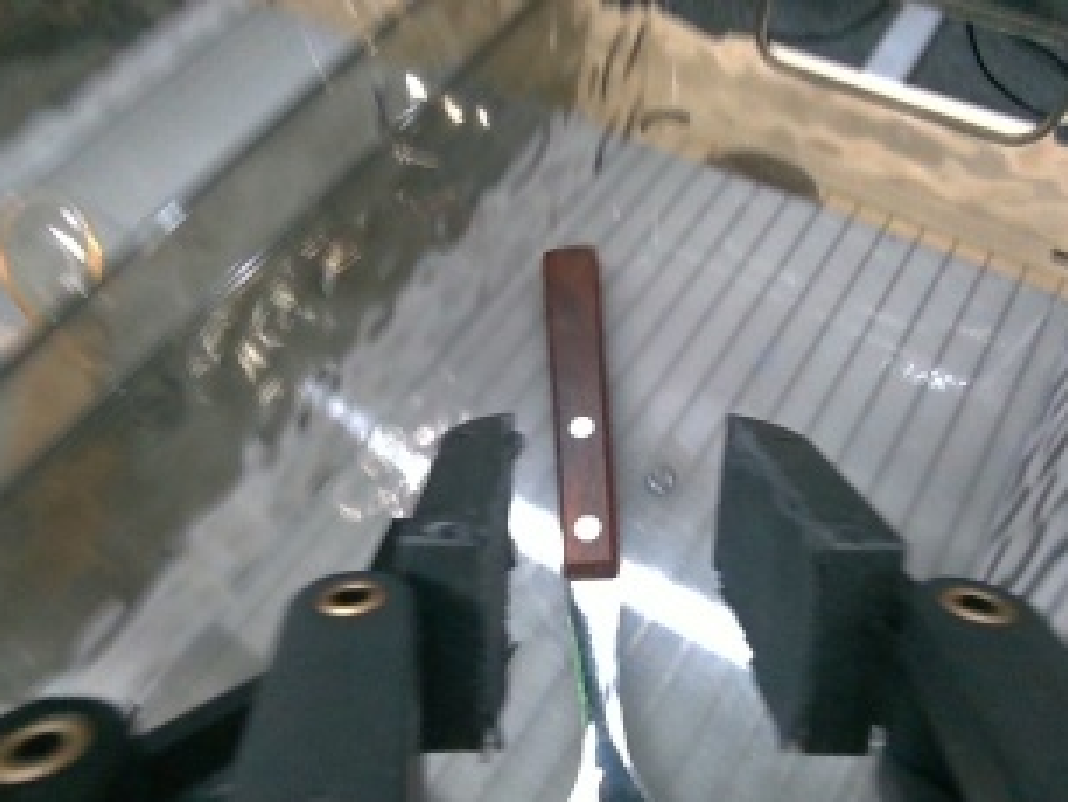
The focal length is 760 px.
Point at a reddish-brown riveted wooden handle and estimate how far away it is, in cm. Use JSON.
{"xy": [572, 267], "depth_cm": 21.7}
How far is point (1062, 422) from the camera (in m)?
0.18
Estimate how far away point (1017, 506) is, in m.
0.17
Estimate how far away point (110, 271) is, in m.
0.14
